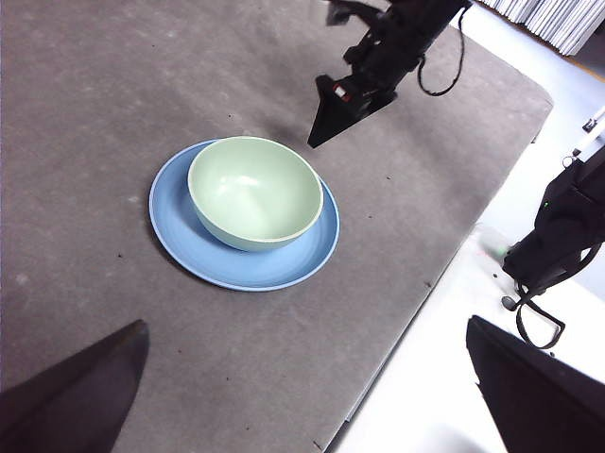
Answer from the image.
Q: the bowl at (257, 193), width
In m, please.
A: The bowl at (257, 193): about 0.138 m.
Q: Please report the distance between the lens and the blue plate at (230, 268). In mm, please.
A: 427 mm from the camera.
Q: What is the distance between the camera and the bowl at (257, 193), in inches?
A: Close to 19.2 in.
